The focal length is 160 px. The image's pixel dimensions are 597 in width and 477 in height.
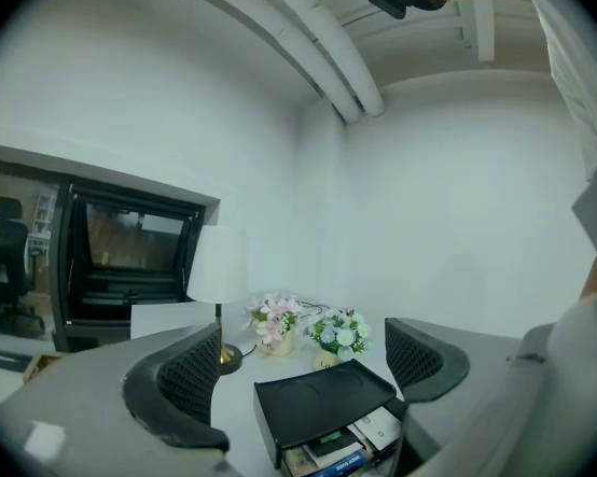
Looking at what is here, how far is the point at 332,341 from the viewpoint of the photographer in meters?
0.349

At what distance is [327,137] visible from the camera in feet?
3.919

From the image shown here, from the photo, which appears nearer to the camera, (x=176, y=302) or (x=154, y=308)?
(x=154, y=308)

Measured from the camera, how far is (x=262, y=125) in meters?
1.114

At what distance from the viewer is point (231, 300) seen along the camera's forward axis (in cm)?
33.6

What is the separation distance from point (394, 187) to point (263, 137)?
105.6 centimetres

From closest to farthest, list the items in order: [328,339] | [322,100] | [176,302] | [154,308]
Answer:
[328,339] → [154,308] → [176,302] → [322,100]

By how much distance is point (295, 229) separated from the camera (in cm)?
127.9

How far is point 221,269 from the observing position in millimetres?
337

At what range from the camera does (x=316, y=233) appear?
1.161 metres

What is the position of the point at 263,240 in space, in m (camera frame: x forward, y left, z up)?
(1.155, 0.252, -0.016)

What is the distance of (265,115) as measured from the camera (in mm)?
1130

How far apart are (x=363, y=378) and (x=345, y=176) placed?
1.341 metres

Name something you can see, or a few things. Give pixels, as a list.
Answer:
- blue packet (333, 468)
- white packet (379, 430)

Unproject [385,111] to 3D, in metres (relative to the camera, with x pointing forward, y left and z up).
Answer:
(1.078, -0.739, 1.091)

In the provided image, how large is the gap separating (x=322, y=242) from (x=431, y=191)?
2.704 ft

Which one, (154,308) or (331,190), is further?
(331,190)

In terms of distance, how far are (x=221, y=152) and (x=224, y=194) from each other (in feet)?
0.907
